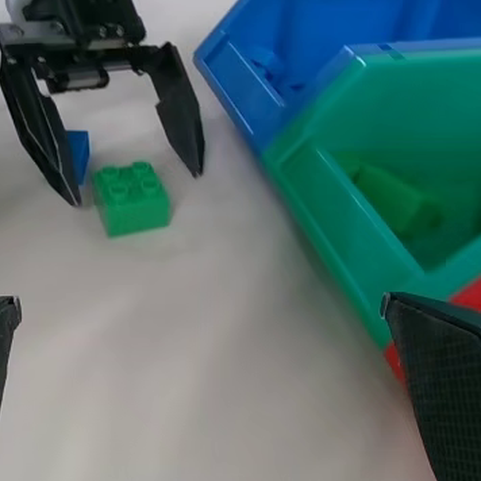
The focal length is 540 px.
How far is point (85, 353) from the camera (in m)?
0.219
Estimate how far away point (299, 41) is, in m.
0.342
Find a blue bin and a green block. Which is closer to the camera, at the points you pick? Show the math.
Blue bin: at (292, 33), depth ~ 33.7 cm
Green block: at (130, 196), depth ~ 25.9 cm
Compare the depths: 25.9 < 33.7
Closer: green block
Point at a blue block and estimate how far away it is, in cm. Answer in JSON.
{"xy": [80, 138], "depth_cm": 28.2}
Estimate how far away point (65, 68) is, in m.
0.269
